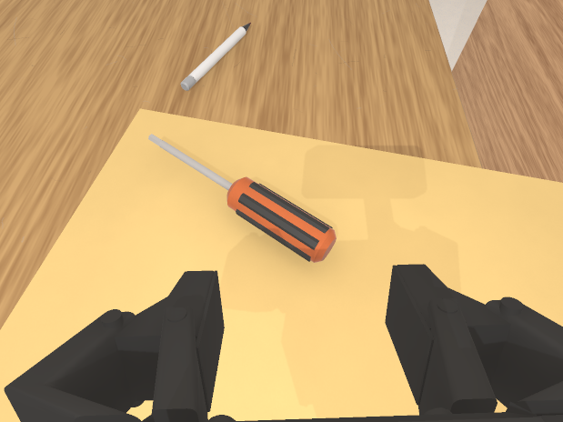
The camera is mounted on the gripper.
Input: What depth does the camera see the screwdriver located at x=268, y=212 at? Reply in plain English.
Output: Maybe 19.0 cm.
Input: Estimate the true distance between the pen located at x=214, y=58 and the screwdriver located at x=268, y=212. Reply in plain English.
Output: Roughly 16.6 cm.
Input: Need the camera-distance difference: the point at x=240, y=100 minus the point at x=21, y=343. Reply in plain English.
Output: The point at x=240, y=100 is farther by 10.4 cm.
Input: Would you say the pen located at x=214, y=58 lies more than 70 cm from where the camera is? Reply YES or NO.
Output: NO.
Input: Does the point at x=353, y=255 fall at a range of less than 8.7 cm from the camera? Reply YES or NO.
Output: NO.
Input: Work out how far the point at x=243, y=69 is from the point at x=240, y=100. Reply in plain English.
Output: approx 3.8 cm
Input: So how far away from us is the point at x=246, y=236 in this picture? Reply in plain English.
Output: 20.6 cm from the camera.
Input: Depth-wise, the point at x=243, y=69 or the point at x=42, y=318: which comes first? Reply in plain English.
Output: Looks like the point at x=42, y=318.
